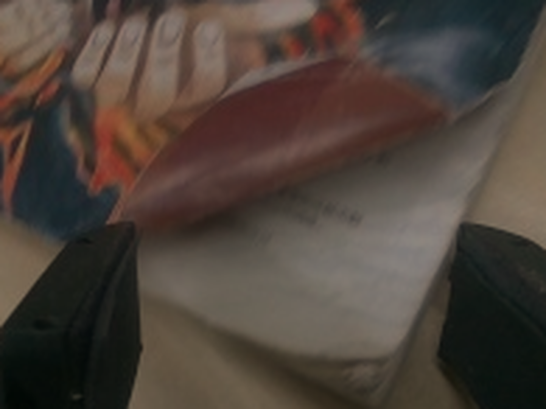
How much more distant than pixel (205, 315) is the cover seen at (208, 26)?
25 millimeters
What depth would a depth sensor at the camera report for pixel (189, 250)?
105 millimeters
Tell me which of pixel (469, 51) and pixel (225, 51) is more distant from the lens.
pixel (225, 51)
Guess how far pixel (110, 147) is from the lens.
127 millimeters
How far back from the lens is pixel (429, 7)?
115 millimeters
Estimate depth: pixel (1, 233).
137 millimeters
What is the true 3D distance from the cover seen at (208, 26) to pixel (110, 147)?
33 millimeters
